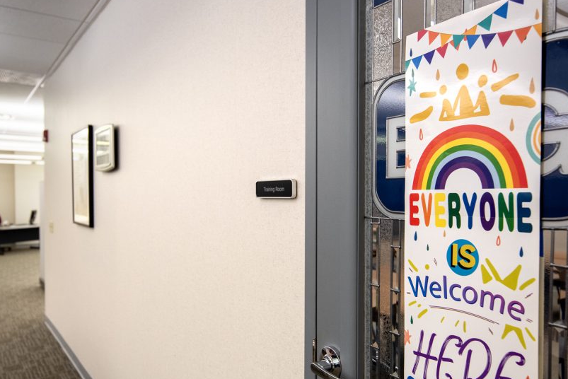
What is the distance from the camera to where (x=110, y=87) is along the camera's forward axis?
2.34 m

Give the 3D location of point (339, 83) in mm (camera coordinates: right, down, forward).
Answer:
(121, -233, 960)

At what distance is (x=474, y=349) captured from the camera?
0.72m

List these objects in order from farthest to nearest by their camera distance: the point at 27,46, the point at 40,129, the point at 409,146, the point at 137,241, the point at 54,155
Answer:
the point at 40,129, the point at 54,155, the point at 27,46, the point at 137,241, the point at 409,146

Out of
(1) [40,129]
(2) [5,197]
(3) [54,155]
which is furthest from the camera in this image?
(2) [5,197]

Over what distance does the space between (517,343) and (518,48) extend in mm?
454

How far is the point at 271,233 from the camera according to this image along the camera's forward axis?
1.16 m

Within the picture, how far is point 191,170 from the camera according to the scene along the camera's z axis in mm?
1558

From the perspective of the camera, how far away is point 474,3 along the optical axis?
0.75m

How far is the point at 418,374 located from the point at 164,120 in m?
1.36

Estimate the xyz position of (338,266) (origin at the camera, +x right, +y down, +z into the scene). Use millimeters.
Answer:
(121, 172, 954)

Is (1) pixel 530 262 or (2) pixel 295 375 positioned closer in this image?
(1) pixel 530 262

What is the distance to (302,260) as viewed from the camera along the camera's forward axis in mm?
1063

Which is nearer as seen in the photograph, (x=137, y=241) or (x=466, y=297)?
(x=466, y=297)

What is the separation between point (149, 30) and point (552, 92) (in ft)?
5.42

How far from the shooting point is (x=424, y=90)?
81 centimetres

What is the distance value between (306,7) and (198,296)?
1.01 meters

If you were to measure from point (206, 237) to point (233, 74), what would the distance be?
1.81 ft

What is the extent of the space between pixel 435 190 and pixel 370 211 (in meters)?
0.16

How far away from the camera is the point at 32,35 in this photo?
2800 mm

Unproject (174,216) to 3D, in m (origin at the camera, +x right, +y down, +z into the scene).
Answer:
(-0.44, 0.11, 1.67)

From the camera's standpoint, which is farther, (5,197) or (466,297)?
(5,197)

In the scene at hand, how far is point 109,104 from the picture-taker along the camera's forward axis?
2.35 metres
